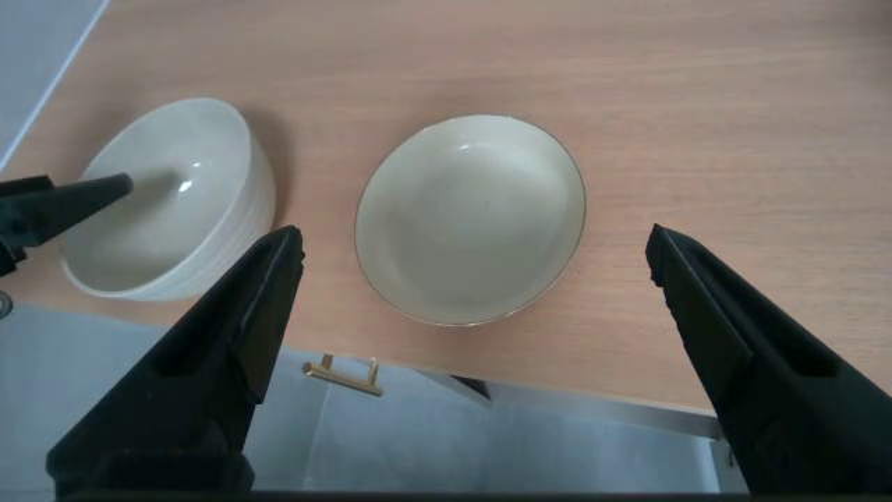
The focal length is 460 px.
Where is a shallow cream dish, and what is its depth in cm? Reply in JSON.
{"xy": [471, 216], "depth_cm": 30.8}
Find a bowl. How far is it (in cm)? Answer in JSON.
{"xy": [159, 202], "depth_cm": 36.8}
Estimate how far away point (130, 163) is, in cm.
35.3
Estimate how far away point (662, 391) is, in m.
0.230
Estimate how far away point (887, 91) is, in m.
0.259
